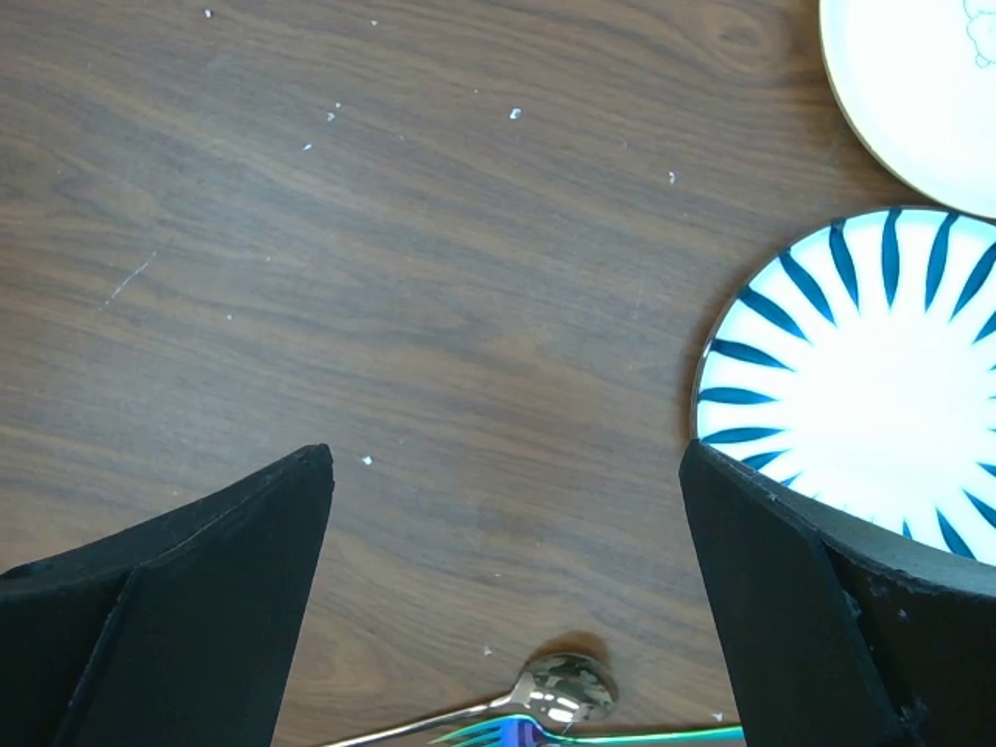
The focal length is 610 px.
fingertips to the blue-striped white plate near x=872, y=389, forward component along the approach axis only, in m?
0.113 meters
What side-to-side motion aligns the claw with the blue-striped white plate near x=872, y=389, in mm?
right by 185 millimeters
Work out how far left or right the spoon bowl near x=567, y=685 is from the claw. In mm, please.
right by 30 millimeters
